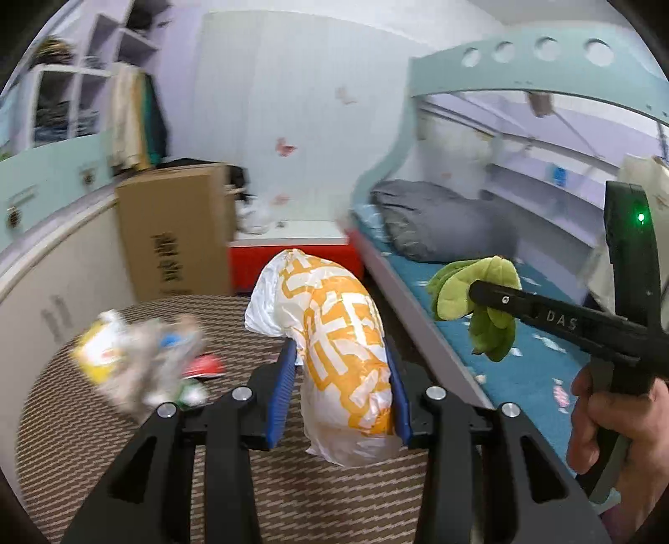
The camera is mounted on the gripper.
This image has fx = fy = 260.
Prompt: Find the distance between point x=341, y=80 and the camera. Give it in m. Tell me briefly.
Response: Roughly 1.24 meters.

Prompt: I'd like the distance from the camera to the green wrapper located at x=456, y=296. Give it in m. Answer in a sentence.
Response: The green wrapper located at x=456, y=296 sits about 0.19 meters away.

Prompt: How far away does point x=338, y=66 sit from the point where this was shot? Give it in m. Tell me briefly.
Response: Maybe 1.18 meters.

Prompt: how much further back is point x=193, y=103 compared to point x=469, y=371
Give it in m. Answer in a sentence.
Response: Depth difference is 0.41 meters.

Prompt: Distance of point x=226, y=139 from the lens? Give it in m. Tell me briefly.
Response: Roughly 1.29 meters.

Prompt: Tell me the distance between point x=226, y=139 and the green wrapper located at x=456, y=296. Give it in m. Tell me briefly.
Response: About 1.58 meters.

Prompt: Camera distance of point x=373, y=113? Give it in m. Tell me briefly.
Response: About 1.40 meters.

